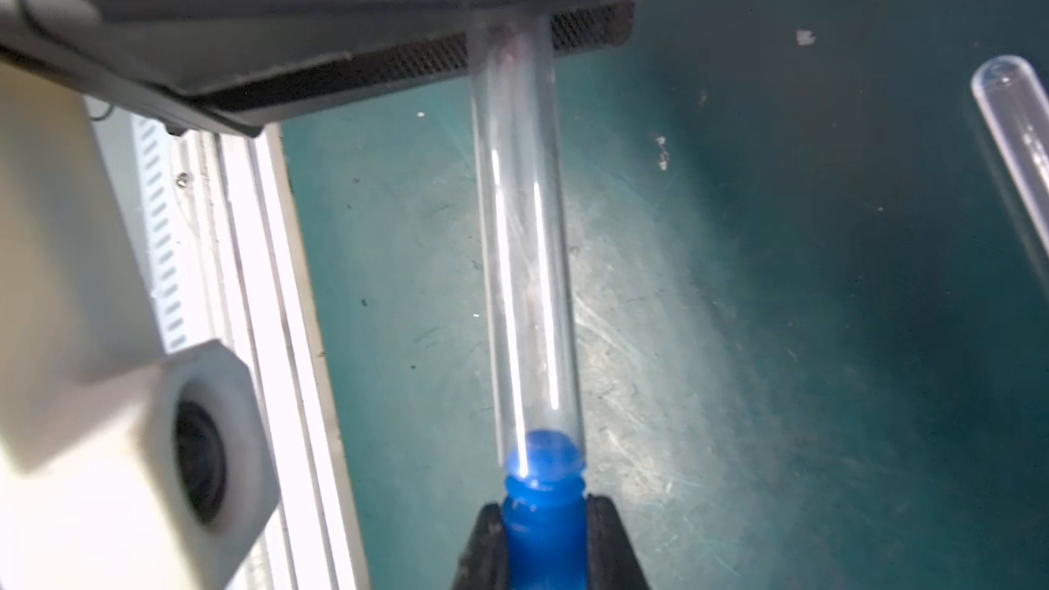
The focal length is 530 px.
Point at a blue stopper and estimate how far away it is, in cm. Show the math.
Position in the image: (542, 507)
Edges: (503, 518), (585, 515)
Size in pixels = sqrt((585 - 503)^2 + (518 - 515)^2) = 82 px
Actual size: about 1.3 cm
Depth = focal length * actual size / size in pixels = 530 * 1.3 / 82 = 8.4 cm
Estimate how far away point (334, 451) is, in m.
0.271
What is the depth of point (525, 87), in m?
0.090
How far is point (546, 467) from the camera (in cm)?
8.7
